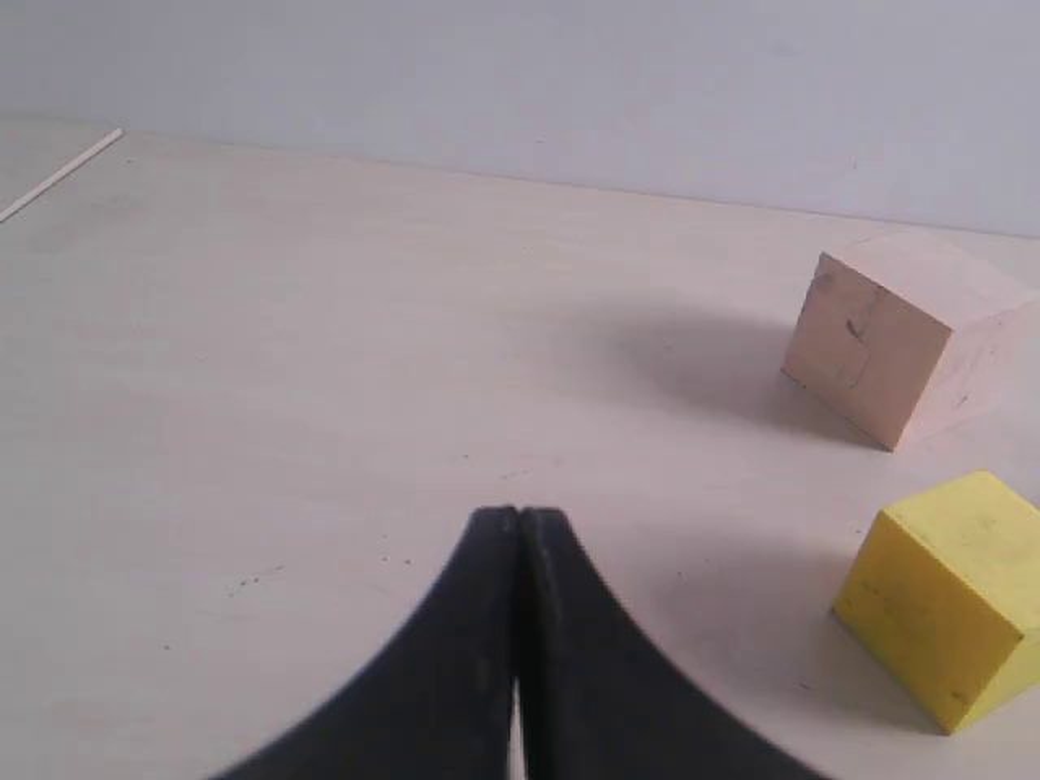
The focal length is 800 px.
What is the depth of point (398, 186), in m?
0.626
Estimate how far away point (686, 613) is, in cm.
32.0
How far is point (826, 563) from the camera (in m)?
0.348
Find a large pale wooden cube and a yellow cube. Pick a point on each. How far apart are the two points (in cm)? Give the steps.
Large pale wooden cube: at (902, 335), depth: about 39.1 cm
Yellow cube: at (953, 593), depth: about 27.2 cm
Gap across the image: about 9.8 cm
Depth gap = 39.1 - 27.2 = 11.9 cm
Distance = sqrt(gap across the image^2 + depth gap^2) = sqrt(9.8^2 + 11.9^2) = 15.4 cm
